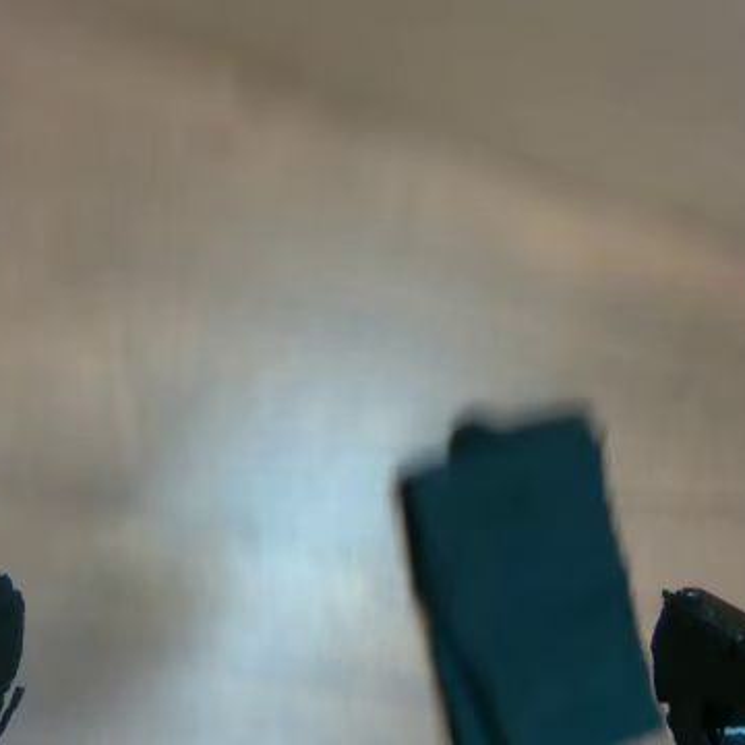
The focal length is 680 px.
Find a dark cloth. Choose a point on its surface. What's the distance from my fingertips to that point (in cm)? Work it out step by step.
Where the fingertips would meet: pixel (337, 611), depth ≈ 9.5 cm
Dark cloth: pixel (518, 570), depth ≈ 49.4 cm
Forward = object depth - fingertip depth = 49.4 - 9.5 = 39.9 cm
Right of the fingertips ≈ 12.9 cm
Down from the fingertips ≈ 11.1 cm
Distance = √(forward² + right² + down²) = √(39.9² + 12.9² + 11.1²) = 43.4 cm
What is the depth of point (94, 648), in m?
0.448
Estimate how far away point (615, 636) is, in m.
0.496
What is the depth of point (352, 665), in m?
0.485
